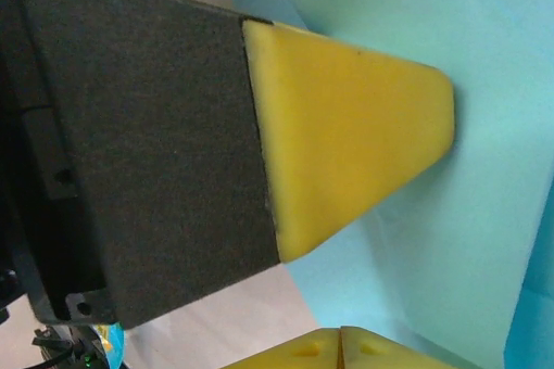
Is the paper at pixel x=435, y=262 higher or lower than the gripper's aim point in the wrist camera, and by what distance in mm?
Up: 14 millimeters

What is the lateral distance, with direction, from the gripper tips to the paper at pixel x=435, y=262?
[a] right: 22 millimeters
[b] left: 22 millimeters
a

Would the gripper still be short of the paper at pixel x=435, y=262 after advancing 30 millimeters in the direction it points?
[a] No
[b] Yes
a

